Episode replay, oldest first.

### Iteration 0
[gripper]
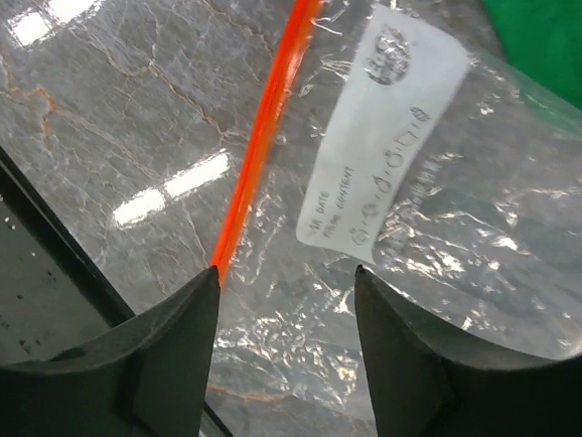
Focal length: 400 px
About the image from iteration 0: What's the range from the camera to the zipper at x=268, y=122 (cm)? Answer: The zipper at x=268, y=122 sits about 20.5 centimetres away.

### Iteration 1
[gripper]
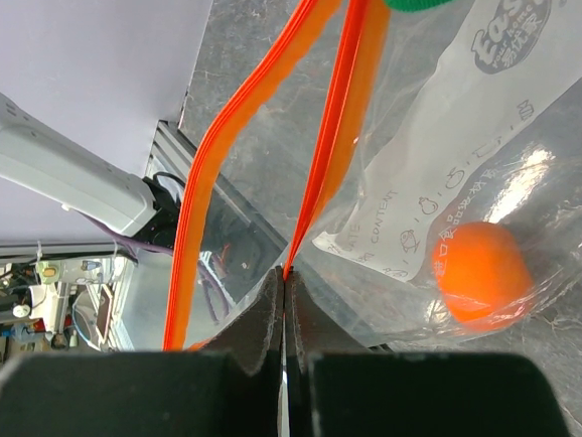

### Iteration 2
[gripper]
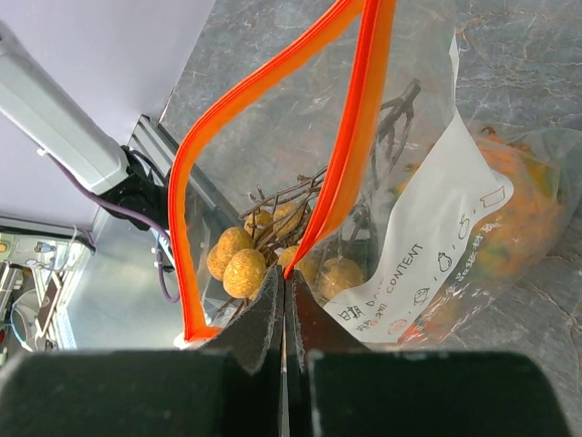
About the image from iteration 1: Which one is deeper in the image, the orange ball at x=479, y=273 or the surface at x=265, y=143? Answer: The surface at x=265, y=143 sits farther back.
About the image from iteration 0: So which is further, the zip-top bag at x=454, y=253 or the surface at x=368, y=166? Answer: The zip-top bag at x=454, y=253 is the farther one.
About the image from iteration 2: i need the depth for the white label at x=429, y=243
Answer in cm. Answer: It's about 17.1 centimetres away.
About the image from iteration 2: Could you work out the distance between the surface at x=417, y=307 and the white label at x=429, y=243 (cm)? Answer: Just about 3.3 centimetres.
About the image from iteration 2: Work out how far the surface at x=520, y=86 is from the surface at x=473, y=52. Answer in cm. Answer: 5.7 centimetres or so.
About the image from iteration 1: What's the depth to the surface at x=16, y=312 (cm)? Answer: I'd say 124.0 centimetres.
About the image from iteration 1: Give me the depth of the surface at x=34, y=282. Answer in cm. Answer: Estimated at 130.5 centimetres.
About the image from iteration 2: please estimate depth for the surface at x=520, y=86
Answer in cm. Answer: I'd estimate 32.2 centimetres.
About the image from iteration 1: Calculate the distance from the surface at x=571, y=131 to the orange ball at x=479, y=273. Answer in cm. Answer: It's about 11.8 centimetres.
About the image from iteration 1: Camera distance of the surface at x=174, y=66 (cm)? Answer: The depth is 73.8 centimetres.
